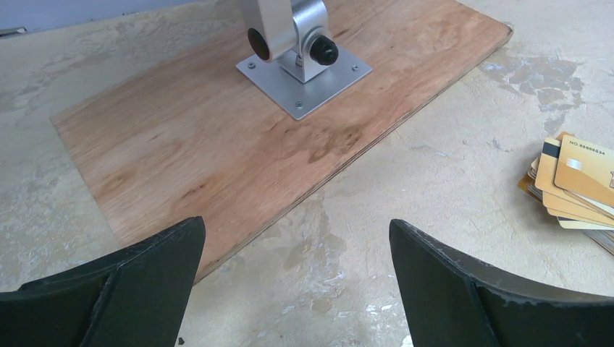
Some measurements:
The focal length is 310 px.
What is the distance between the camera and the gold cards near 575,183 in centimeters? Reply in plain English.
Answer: Close to 22.6 cm.
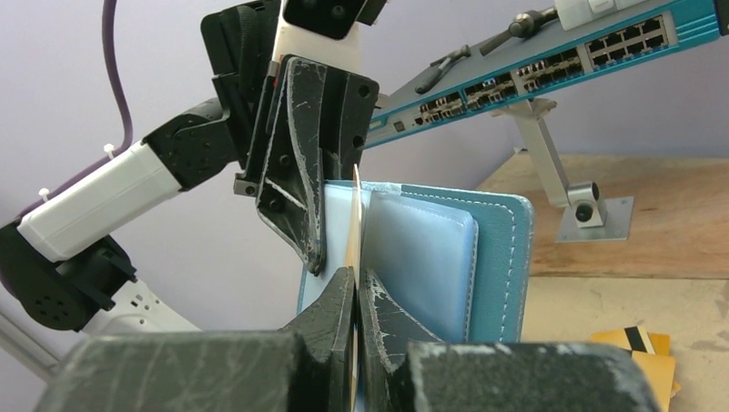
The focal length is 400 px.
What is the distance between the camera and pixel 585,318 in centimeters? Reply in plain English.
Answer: Close to 49.6 cm.
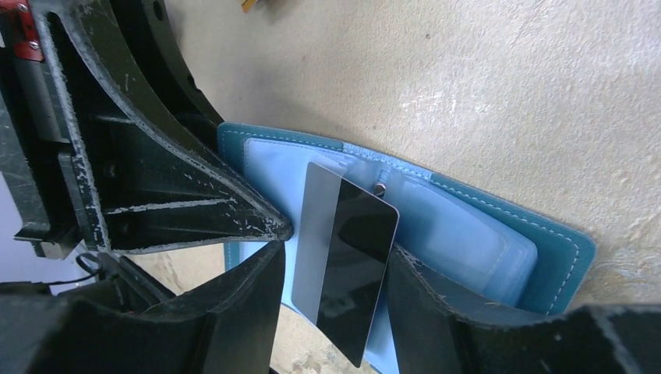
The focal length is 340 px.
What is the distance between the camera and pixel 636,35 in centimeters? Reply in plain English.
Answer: Close to 9.1 cm.
